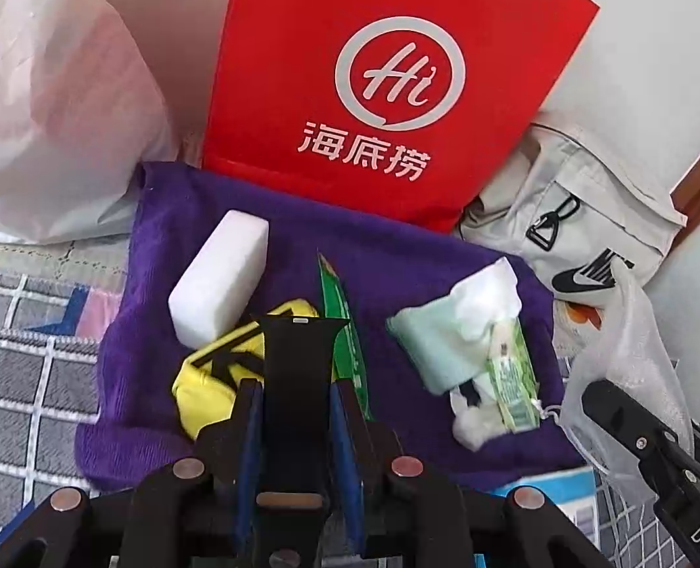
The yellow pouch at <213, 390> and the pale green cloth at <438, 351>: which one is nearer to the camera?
the yellow pouch
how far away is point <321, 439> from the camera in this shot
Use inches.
about 4.6 inches
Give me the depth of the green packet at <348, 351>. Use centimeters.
about 24.8 centimeters
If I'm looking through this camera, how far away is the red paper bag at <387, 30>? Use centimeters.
about 20.7 centimeters
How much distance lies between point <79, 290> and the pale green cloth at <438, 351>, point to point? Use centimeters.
about 25.8 centimeters
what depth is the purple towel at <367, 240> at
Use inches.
about 13.1 inches
